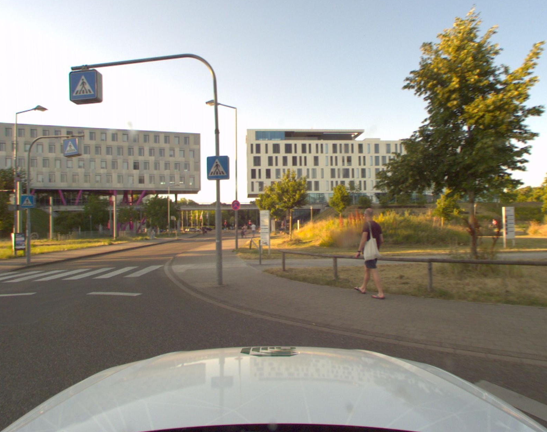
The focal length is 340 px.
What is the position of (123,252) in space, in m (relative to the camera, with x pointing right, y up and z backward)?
(-11.38, -2.76, -25.10)

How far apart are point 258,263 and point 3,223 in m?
49.2

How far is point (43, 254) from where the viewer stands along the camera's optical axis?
2163 cm

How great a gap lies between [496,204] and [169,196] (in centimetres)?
7054

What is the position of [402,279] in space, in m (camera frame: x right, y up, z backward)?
(3.29, -1.62, -8.78)

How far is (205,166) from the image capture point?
8.83 metres

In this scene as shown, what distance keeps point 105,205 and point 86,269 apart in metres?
62.9

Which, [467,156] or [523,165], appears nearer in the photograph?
[523,165]

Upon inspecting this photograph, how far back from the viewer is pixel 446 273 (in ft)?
28.9

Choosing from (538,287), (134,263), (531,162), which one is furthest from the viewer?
(134,263)

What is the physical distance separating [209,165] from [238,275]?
141 inches

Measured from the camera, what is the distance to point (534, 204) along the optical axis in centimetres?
7716

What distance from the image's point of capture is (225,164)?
8.72 m

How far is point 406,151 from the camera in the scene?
29.9ft

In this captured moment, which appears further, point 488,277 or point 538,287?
point 488,277

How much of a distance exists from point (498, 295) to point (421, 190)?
2945 mm

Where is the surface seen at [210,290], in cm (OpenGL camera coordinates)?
(-157, -180, -824)

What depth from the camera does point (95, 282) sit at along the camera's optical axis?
10.2 meters

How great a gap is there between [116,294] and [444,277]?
819 centimetres

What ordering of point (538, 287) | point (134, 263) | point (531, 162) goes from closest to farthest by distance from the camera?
point (538, 287) < point (531, 162) < point (134, 263)

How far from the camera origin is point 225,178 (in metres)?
8.71

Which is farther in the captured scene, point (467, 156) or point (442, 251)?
point (442, 251)

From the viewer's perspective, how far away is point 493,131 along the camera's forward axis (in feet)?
28.8
